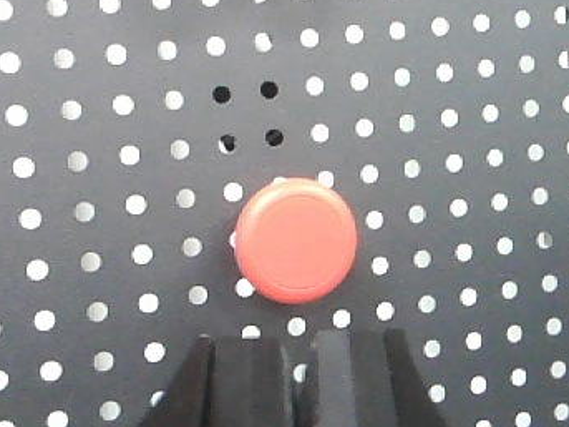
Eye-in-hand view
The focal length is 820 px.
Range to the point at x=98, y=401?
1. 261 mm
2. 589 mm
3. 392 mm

1.

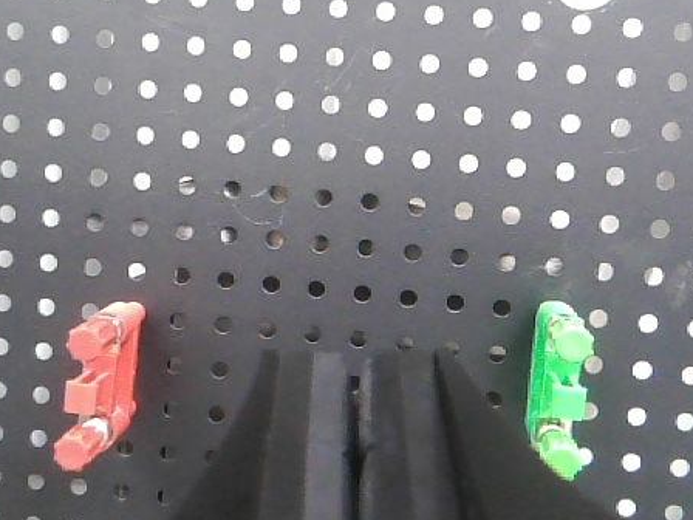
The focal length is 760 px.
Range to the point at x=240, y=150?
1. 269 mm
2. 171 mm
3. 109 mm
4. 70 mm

1.

